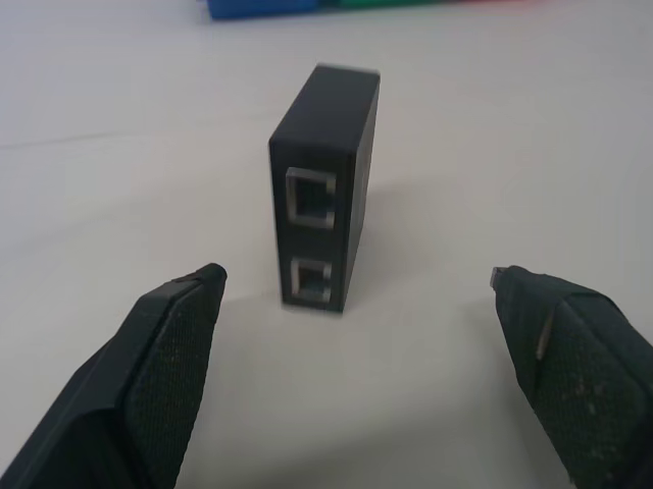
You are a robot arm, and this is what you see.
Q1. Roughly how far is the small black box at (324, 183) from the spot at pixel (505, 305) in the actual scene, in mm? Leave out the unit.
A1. 49

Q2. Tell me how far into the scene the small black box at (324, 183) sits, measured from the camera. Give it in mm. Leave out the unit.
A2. 91

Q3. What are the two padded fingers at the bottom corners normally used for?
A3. They are used to grip and pick up objects.

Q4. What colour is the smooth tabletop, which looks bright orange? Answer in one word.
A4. White

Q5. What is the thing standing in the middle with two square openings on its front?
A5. A small block-shaped connector or adapter

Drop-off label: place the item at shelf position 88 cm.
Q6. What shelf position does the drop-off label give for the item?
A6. The label gives a shelf position of 88 cm.

